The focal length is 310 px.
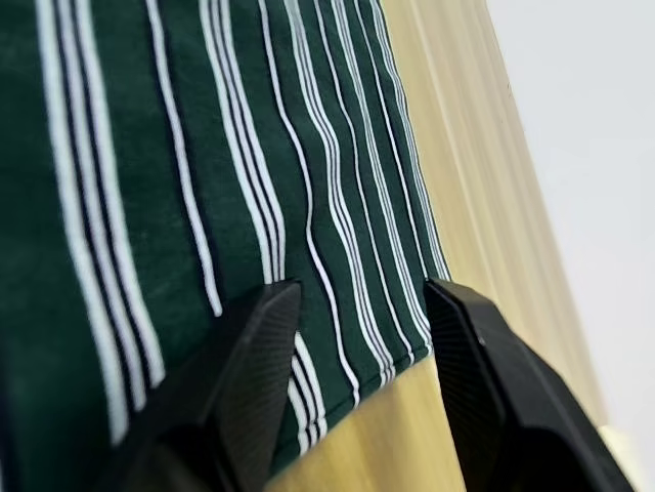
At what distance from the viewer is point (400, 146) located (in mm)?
194

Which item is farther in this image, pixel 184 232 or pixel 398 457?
pixel 398 457

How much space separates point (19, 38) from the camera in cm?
6.4

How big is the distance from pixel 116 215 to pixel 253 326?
0.042 meters

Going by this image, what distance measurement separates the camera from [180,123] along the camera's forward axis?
0.087 metres

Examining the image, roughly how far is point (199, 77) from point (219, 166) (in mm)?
27

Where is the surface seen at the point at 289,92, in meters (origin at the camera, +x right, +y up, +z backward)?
(-0.017, 0.067, -0.124)

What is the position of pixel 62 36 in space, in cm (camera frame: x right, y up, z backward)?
(-6.3, 5.2, -7.0)

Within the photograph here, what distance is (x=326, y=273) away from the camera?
12.1cm

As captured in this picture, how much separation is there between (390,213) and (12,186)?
14.5 centimetres

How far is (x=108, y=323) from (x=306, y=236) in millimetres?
65

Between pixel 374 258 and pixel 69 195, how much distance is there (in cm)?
11.2

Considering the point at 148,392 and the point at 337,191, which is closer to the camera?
the point at 148,392

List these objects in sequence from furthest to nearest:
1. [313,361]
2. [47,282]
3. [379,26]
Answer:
[379,26], [313,361], [47,282]

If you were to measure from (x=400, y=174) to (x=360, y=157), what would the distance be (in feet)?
0.130

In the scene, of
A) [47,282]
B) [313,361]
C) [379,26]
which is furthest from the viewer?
[379,26]

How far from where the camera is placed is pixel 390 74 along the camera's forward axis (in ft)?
0.666

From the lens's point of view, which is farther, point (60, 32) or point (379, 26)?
point (379, 26)

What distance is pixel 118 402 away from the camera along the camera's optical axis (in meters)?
0.069

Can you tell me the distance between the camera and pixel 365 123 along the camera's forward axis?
6.64 inches

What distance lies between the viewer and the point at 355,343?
0.124 metres

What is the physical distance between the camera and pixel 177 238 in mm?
81

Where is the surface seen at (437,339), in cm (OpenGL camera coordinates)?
(2.9, -2.1, -8.5)
